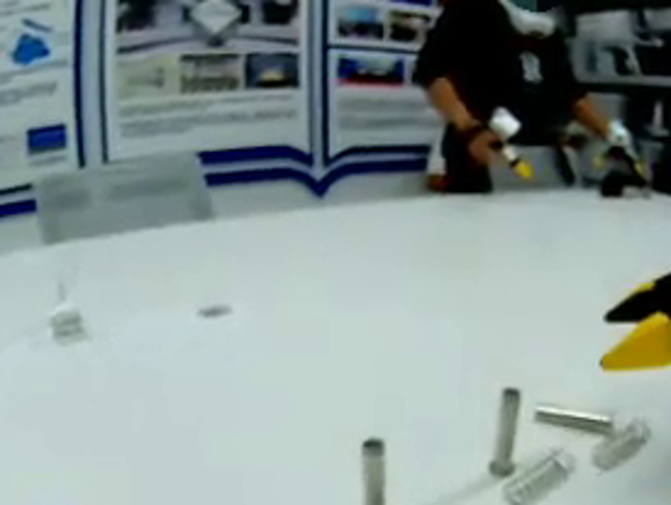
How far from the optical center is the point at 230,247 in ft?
2.868

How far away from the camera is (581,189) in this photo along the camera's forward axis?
1.570m

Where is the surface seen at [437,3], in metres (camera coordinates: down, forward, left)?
(-1.349, 2.520, -0.521)

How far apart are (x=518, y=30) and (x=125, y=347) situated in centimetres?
152.3

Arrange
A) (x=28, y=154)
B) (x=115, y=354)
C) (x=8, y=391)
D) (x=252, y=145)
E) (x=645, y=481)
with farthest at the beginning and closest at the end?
(x=252, y=145) → (x=28, y=154) → (x=115, y=354) → (x=8, y=391) → (x=645, y=481)

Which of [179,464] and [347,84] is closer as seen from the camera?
[179,464]

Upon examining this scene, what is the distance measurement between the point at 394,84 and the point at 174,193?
165.5 centimetres

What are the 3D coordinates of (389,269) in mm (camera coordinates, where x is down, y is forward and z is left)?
(24, 724, -75)

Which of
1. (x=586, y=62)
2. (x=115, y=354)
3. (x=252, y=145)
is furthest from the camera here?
(x=586, y=62)

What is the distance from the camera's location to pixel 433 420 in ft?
1.150

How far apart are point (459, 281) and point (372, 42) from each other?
207.9 centimetres

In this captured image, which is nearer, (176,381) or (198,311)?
(176,381)

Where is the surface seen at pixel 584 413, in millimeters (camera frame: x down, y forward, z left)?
(113, 324, -176)

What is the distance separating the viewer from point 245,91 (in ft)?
7.319

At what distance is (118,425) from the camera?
1.152ft

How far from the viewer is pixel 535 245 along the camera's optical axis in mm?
836

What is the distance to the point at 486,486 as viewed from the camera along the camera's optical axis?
0.277m

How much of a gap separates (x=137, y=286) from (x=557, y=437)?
57.0cm

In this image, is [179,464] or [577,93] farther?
[577,93]

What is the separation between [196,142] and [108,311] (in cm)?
173.0

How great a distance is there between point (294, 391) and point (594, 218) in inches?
37.17

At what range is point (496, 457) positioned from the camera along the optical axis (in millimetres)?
285

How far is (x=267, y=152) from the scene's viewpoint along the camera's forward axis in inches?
92.41
